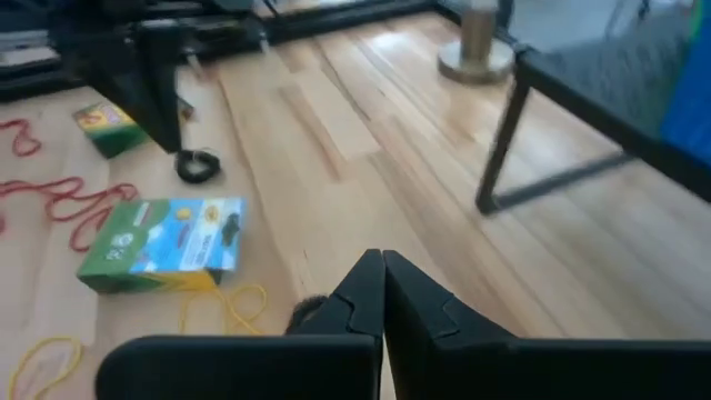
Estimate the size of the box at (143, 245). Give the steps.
True span ≈ 11.2 cm
Edges: (91, 247), (239, 242)
Apparent span = sqrt((239 - 91)^2 + (247 - 242)^2) = 148 px
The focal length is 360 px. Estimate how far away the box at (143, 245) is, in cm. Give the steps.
Depth = focal length * true span / apparent span = 360 * 11.2 / 148 = 27.2 cm
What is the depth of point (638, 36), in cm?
23.2
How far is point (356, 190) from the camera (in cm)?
34.0
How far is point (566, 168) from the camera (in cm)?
34.8
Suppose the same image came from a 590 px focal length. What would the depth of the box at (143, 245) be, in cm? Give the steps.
Depth = focal length * true span / apparent span = 590 * 11.2 / 148 = 44.6 cm
